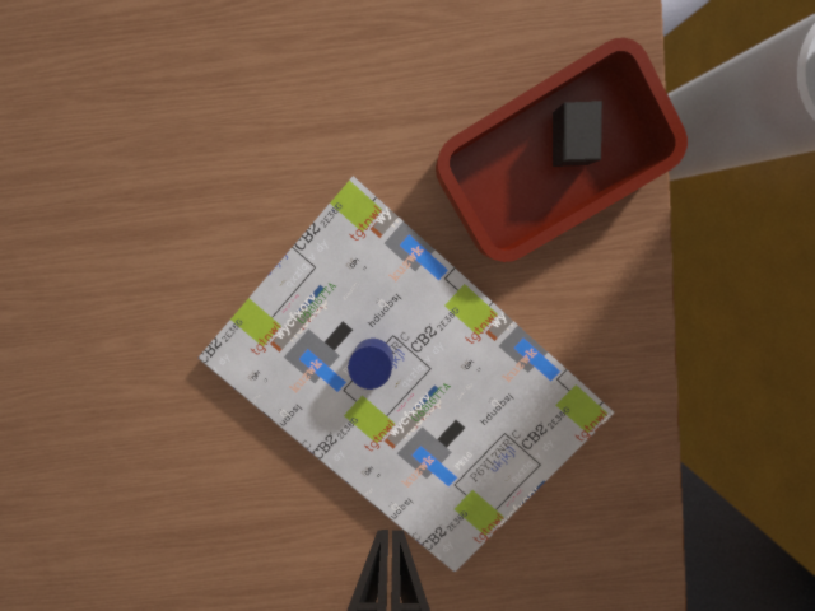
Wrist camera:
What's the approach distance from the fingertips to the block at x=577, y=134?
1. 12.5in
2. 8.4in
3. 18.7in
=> 2
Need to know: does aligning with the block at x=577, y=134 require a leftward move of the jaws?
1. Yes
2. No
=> 2
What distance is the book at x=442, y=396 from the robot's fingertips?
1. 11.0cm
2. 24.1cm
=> 2
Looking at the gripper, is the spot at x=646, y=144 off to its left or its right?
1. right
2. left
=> 1
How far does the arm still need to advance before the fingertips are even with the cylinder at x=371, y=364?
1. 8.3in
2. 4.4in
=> 1
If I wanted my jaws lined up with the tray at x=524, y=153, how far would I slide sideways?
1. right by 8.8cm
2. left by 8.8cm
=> 1
